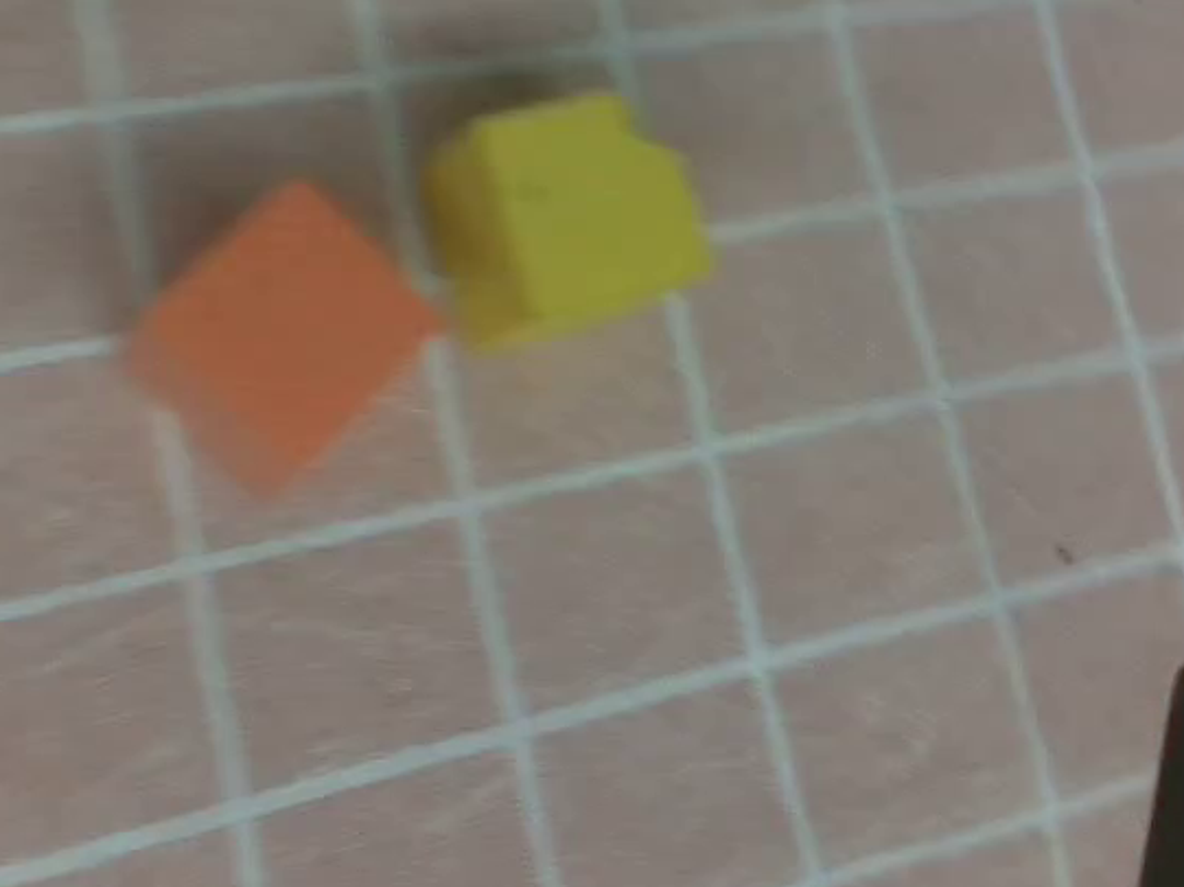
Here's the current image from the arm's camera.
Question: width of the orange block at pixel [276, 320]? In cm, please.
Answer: Around 4.2 centimeters, I'd say.

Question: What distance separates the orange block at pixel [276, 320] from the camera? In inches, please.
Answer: Approximately 12.0 inches.

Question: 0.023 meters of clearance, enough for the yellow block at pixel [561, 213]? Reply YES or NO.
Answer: NO

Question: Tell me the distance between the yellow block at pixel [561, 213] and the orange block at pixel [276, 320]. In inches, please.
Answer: Estimated: 2.0 inches.

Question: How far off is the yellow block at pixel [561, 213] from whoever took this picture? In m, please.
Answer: Depth: 0.324 meters.

